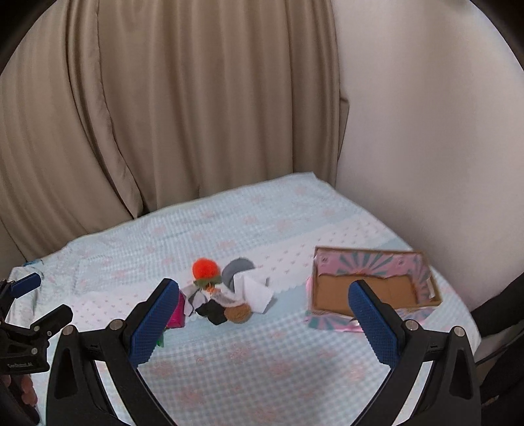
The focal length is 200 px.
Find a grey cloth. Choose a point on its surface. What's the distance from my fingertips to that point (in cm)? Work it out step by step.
Where the fingertips would meet: at (264, 276), depth ≈ 12.9 cm
Grey cloth: at (241, 263), depth ≈ 50.4 cm
Forward = object depth − fingertip depth = 50.4 − 12.9 = 37.5 cm
Right of the fingertips ≈ -5.6 cm
Down from the fingertips ≈ 7.2 cm
Straight-line distance = √(forward² + right² + down²) = √(37.5² + (-5.6)² + 7.2²) = 38.6 cm
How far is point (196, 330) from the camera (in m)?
0.419
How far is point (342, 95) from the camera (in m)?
0.784
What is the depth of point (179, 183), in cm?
84.3
